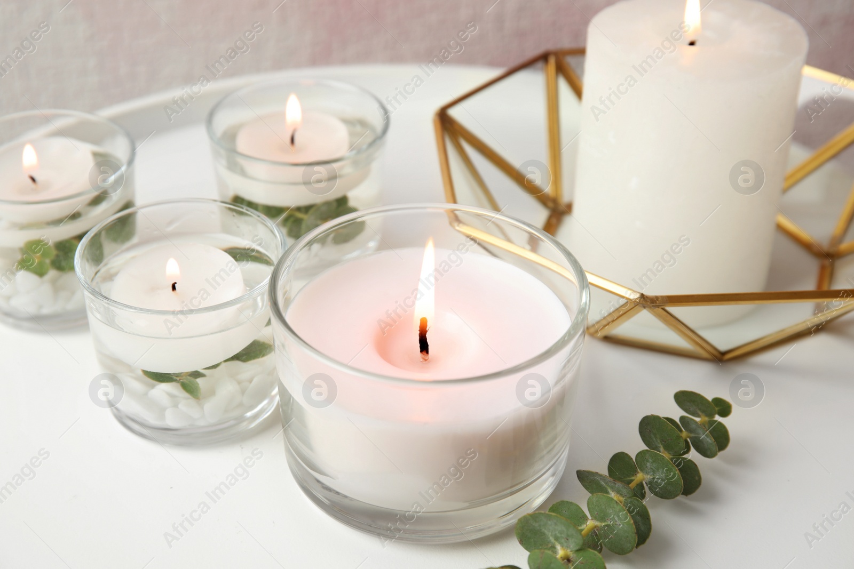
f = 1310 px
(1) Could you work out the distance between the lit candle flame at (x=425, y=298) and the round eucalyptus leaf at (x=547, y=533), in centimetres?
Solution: Around 8.6 centimetres
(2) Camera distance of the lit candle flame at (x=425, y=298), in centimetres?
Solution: Around 43.6 centimetres
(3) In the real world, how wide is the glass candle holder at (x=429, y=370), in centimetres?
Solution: Around 11.1 centimetres
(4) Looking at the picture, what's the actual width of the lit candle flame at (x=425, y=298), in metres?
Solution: Around 0.006 metres
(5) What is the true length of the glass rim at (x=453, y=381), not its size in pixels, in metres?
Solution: Around 0.102 metres
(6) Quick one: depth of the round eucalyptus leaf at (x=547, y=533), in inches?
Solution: Around 16.3 inches
